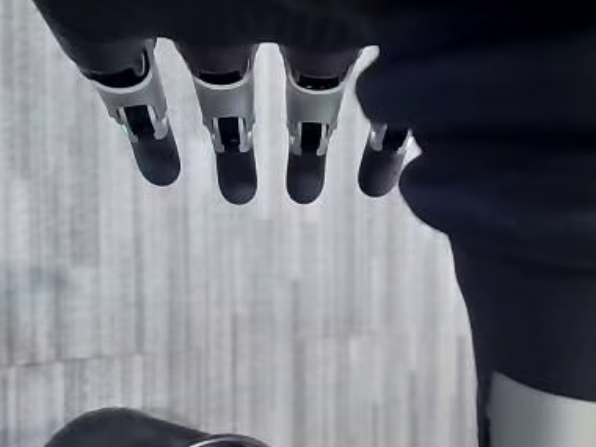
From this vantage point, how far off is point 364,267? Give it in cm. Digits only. 82.1
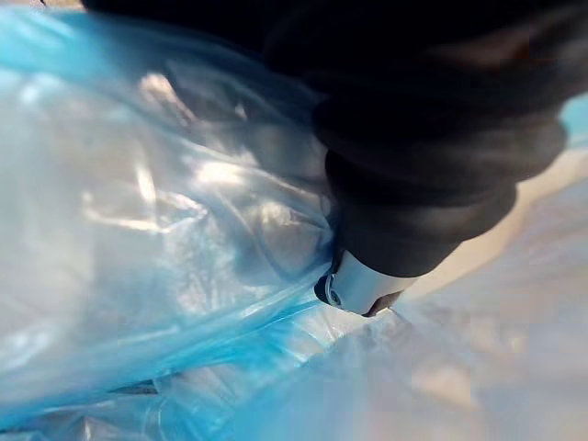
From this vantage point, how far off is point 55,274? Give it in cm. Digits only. 8.9
